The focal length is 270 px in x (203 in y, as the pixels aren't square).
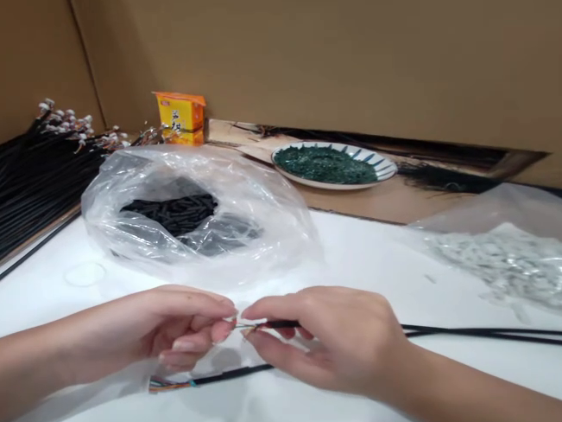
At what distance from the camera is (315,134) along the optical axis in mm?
607

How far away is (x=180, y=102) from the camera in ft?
1.428

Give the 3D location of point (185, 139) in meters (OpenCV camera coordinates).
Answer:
(-0.170, -0.171, 0.479)

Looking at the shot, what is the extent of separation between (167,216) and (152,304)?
19.6 cm

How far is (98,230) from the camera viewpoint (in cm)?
21.5

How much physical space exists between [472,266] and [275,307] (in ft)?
0.868

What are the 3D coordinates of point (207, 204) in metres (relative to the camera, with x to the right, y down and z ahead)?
(-0.093, -0.012, 0.339)

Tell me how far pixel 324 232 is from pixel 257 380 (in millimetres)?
220

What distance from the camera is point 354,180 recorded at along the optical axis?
1.479 feet

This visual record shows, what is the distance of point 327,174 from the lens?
45.4 centimetres

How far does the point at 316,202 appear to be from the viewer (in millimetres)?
402

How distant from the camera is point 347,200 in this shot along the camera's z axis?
0.420 m

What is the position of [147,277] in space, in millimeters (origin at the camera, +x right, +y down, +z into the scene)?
(-129, 87, 238)

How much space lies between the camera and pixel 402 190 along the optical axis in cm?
46.6

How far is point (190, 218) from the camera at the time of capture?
31.7cm

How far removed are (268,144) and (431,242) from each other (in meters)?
0.346

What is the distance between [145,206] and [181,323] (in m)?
0.208
